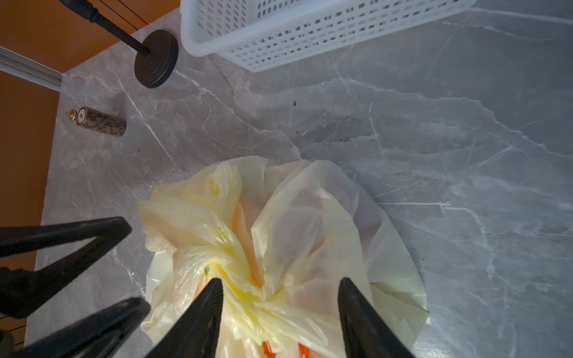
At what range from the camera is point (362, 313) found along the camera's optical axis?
70 millimetres

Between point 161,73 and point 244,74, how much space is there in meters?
0.19

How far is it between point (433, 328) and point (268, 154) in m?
0.25

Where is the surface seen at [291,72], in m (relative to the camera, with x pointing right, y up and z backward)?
(0.017, 0.138, -0.295)

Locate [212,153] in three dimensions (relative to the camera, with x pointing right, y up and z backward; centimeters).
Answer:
(-11.1, 3.0, -33.4)

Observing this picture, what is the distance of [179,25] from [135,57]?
117 millimetres

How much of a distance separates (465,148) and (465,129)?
18mm

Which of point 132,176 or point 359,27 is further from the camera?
point 132,176

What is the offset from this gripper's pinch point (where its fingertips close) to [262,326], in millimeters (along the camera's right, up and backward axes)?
(-9, -31, -19)

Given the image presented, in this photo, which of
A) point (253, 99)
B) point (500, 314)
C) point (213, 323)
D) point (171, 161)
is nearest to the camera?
point (213, 323)

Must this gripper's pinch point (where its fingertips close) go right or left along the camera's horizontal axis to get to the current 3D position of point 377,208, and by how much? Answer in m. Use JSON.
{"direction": "right", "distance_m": 0.107}

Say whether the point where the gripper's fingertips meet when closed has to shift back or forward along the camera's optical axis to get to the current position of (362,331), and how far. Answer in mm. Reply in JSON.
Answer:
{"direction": "back", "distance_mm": 26}

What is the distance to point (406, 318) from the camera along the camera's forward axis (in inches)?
7.34

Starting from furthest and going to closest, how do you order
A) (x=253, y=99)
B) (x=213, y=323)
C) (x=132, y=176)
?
(x=132, y=176)
(x=253, y=99)
(x=213, y=323)

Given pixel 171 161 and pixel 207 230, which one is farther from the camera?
pixel 171 161

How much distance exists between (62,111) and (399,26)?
83.6cm

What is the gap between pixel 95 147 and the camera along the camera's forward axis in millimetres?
480

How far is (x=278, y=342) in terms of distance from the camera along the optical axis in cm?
11.2

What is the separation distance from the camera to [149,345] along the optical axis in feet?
1.09

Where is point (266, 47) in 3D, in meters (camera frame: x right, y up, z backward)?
(-0.016, 0.142, -0.242)

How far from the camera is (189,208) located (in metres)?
0.16

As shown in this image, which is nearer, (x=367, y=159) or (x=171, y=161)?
(x=367, y=159)

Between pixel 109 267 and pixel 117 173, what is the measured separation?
7.05 inches

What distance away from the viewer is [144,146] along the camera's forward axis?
407mm

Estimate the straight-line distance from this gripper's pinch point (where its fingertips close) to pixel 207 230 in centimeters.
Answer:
7.5

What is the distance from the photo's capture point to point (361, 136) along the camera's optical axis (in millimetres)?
245

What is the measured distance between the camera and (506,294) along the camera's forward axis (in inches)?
7.03
